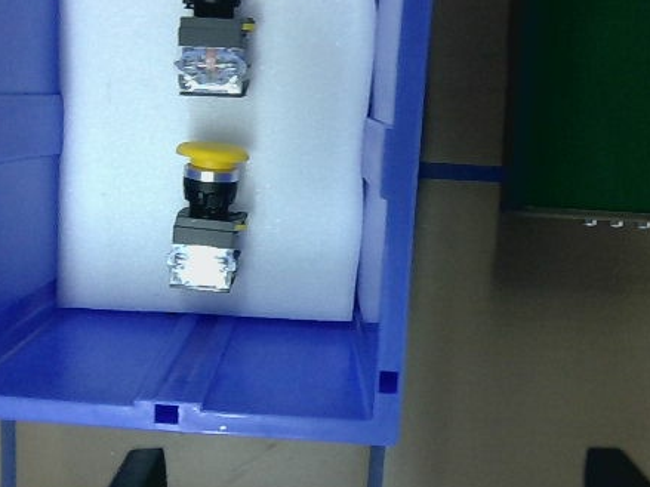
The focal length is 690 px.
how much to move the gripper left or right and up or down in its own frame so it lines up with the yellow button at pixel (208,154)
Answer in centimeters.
7.7 centimeters left and 6.7 centimeters up
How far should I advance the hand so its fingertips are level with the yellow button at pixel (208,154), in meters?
about 0.207 meters
